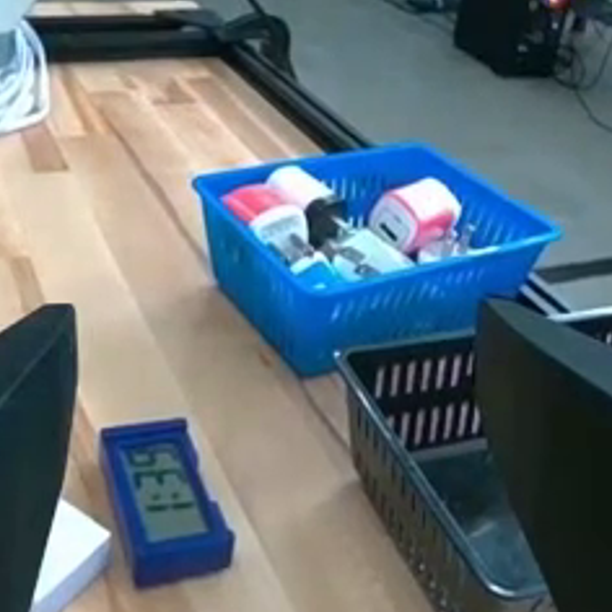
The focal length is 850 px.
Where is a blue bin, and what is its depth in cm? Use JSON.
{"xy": [416, 302], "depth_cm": 38.2}
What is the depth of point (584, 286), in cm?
210.4
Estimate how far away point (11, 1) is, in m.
0.589
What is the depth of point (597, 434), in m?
0.078
